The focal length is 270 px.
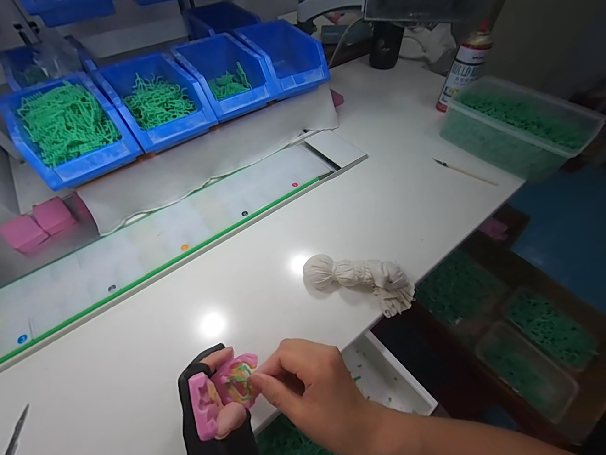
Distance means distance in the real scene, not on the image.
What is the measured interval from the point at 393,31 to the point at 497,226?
0.98 metres

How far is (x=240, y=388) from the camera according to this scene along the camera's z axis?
27.2 centimetres

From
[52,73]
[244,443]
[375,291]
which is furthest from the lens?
[52,73]

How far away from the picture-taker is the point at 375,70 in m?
0.88

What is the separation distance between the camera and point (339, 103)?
736mm

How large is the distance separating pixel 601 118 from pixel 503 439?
606 millimetres

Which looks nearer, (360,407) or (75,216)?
(360,407)

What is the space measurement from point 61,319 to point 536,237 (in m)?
1.53

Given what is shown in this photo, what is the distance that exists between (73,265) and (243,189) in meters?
0.30

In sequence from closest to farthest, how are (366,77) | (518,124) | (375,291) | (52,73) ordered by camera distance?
1. (375,291)
2. (52,73)
3. (518,124)
4. (366,77)

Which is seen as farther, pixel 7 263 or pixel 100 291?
pixel 7 263

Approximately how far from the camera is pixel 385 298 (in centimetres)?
38.7

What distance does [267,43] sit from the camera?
2.000ft

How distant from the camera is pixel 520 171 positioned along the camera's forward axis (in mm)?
556

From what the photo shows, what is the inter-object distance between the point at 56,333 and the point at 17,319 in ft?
0.21

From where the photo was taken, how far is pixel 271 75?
19.14 inches

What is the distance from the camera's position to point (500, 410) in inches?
19.84

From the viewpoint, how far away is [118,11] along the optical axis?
567 mm

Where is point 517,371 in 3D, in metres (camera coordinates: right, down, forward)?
(0.447, 0.298, 0.564)

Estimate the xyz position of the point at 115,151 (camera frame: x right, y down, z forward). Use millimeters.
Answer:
(-272, -109, 393)

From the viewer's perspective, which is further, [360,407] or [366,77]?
[366,77]

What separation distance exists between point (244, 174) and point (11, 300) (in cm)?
40.6

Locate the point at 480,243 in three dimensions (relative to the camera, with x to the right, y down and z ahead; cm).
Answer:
(44.6, 4.1, 68.0)
